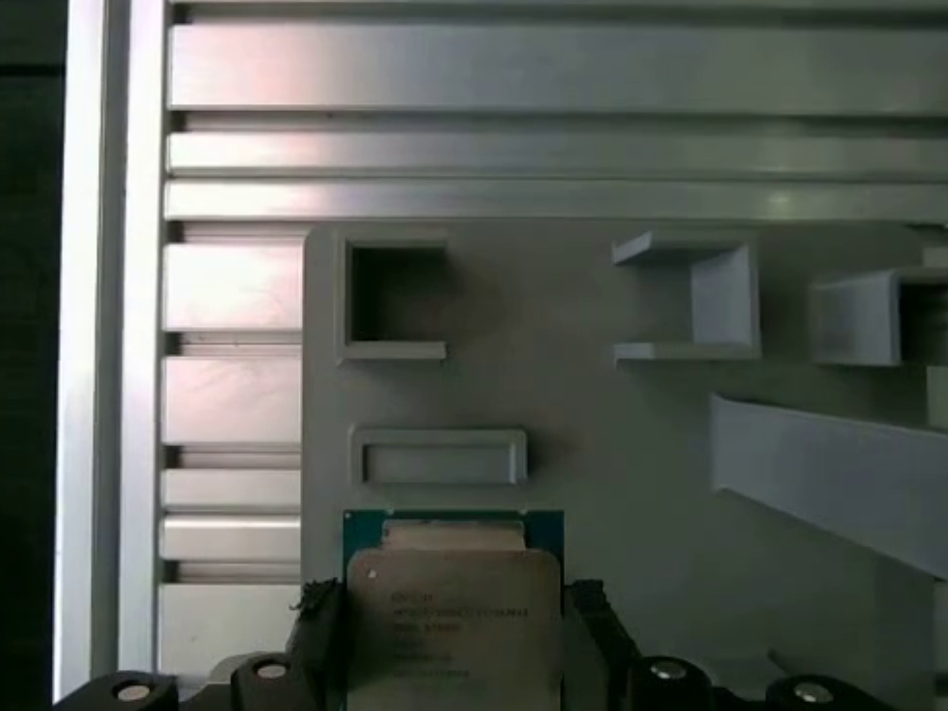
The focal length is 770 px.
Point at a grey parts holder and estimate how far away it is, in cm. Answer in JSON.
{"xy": [888, 316], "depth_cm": 22.7}
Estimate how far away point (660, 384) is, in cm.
26.5
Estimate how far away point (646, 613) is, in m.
0.26
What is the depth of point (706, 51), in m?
0.28
